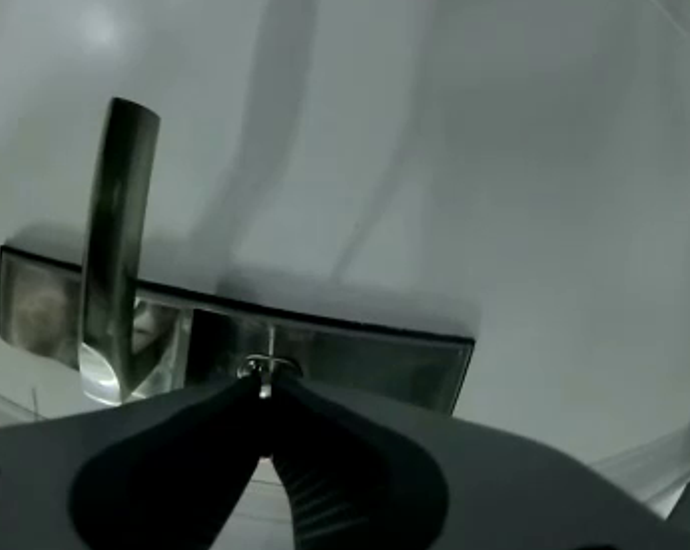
[request] How much distance separates the camera from pixel (437, 188)? (Unit: centimeters)
[reply] Around 18.8 cm
[request] Does pixel (403, 303) lie beyond 30 cm of the camera?
[reply] No
[request] Estimate depth: pixel (505, 10). (Unit: centimeters)
[reply] Around 18.2 cm
